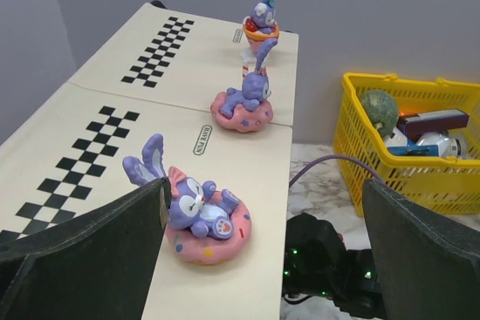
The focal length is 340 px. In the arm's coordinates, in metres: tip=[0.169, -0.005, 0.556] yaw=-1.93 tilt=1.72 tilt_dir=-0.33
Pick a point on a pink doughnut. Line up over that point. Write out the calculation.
Pink doughnut: pixel (206, 250)
Where the gripper would land: (236, 305)
Error right in the image: about -0.025 m
Error up in the image: about 0.027 m
Image right, in the arm's axes = (cos(yaw), sin(yaw)) = (cos(-1.93), sin(-1.93)) = (-0.352, -0.936)
Image up, in the arm's axes = (-sin(yaw), cos(yaw)) = (0.936, -0.352)
Move = error right * image right + error up * image up = -0.025 * (-0.352, -0.936) + 0.027 * (0.936, -0.352) = (0.034, 0.014) m
New position = tip + move = (0.169, -0.005) + (0.034, 0.014) = (0.203, 0.009) m
Length of the move = sqrt(0.034^2 + 0.014^2) = 0.037 m
Already lined up (within 0.02 m)? 0.037 >= 0.02, so no
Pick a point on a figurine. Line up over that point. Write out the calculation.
Figurine: pixel (191, 209)
Where the gripper would land: (236, 305)
Error right in the image: about -0.039 m
Error up in the image: about 0.043 m
Image right, in the arm's axes = (cos(yaw), sin(yaw)) = (cos(-1.93), sin(-1.93)) = (-0.352, -0.936)
Image up, in the arm's axes = (-sin(yaw), cos(yaw)) = (0.936, -0.352)
Move = error right * image right + error up * image up = -0.039 * (-0.352, -0.936) + 0.043 * (0.936, -0.352) = (0.054, 0.021) m
New position = tip + move = (0.169, -0.005) + (0.054, 0.021) = (0.223, 0.016) m
Length of the move = sqrt(0.054^2 + 0.021^2) = 0.058 m
Already lined up (within 0.02 m)? 0.058 >= 0.02, so no
